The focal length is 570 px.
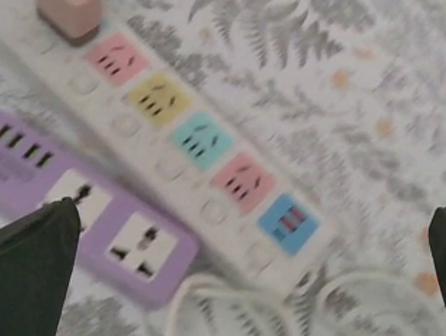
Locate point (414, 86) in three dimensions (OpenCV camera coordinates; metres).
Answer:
(0.181, -0.076, 0.518)

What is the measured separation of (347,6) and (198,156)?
0.248m

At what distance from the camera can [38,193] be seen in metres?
0.352

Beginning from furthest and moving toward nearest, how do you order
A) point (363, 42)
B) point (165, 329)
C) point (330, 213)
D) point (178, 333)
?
point (363, 42)
point (330, 213)
point (178, 333)
point (165, 329)

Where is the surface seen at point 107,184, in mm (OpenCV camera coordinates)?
(-74, 10, 367)

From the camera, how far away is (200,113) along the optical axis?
0.406 m

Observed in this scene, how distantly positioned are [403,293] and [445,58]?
0.252 metres

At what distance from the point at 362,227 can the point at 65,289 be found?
33.1cm

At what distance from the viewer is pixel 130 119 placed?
0.389 metres

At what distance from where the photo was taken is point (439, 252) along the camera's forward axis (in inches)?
5.50

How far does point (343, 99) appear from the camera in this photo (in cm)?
48.8

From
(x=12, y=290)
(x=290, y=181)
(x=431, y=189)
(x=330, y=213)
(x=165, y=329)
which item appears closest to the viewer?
(x=12, y=290)

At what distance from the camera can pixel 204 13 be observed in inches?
19.04

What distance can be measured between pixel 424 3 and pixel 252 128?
0.263m

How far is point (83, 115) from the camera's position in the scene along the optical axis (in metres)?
0.383

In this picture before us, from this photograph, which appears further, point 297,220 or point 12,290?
point 297,220

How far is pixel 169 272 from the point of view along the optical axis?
13.96 inches

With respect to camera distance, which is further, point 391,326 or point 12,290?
point 391,326

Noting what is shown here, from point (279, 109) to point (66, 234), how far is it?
0.337 meters

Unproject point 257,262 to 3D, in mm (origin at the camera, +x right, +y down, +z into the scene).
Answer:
(23, 61, 373)

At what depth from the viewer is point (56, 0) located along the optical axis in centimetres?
37.0

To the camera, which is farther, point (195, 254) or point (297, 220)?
point (297, 220)

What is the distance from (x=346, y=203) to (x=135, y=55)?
0.198 m
